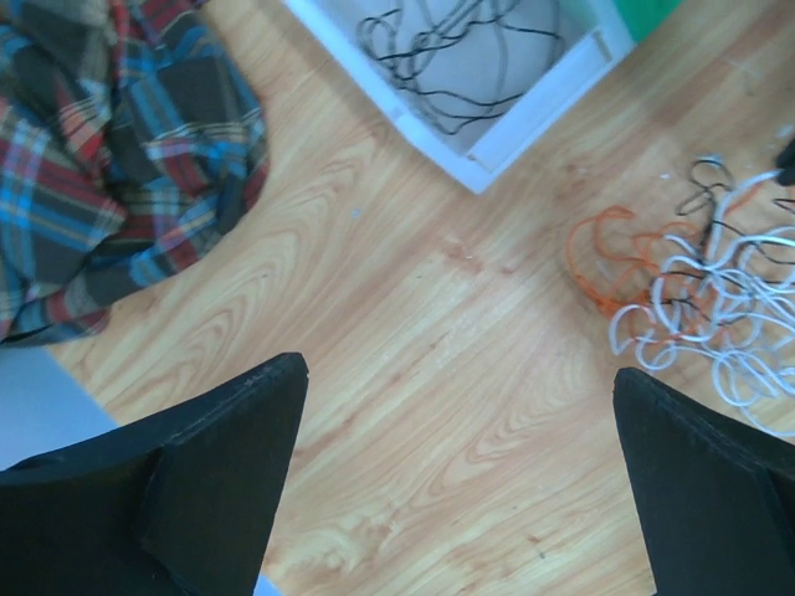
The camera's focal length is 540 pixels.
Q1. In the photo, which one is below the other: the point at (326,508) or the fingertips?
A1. the point at (326,508)

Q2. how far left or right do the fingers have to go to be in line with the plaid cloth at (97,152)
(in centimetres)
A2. 25.2 centimetres left

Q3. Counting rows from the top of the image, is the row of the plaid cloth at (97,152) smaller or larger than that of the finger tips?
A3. smaller

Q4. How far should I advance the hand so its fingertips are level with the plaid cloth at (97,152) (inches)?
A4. approx. 8.9 inches

